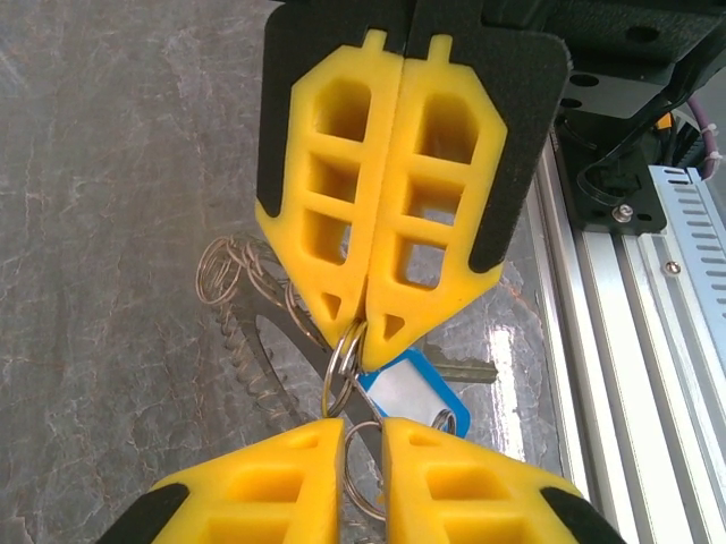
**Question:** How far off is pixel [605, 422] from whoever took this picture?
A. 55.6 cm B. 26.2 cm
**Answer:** B

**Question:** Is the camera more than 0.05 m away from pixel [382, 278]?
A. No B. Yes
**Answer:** B

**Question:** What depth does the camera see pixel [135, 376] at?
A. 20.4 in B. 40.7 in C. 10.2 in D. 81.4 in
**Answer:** C

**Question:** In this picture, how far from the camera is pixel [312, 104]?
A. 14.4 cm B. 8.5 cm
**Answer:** B

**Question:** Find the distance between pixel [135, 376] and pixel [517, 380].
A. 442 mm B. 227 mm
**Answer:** B

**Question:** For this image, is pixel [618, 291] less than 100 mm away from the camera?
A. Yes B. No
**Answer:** B

